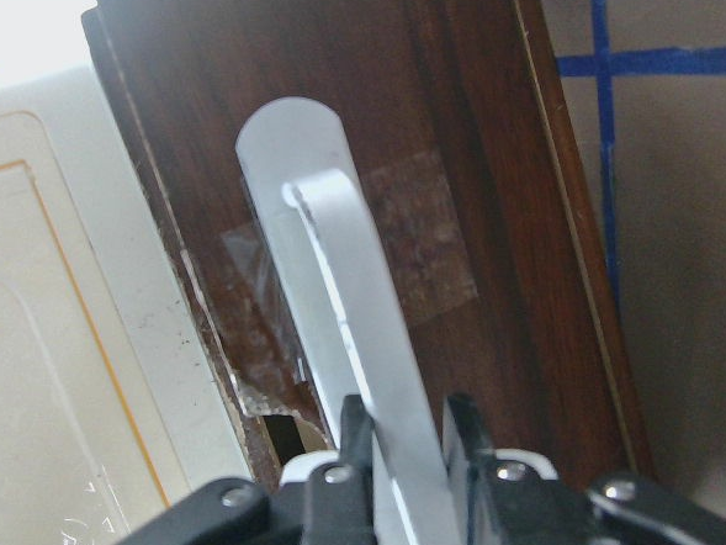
Q1. Depth estimate for the spot at (647,27), please. (Unit: cm) Number only.
A1. 22.6

Q2. The spot at (556,141) and the white bar at (346,290): distance? (Unit: cm) Number only.
A2. 19.0

Q3. Depth to the spot at (387,109), please. (Unit: cm) Number only.
A3. 26.4

Q4. From where this photo was taken, how far away is the white bar at (346,290)? (Unit: cm) Number only.
A4. 14.1

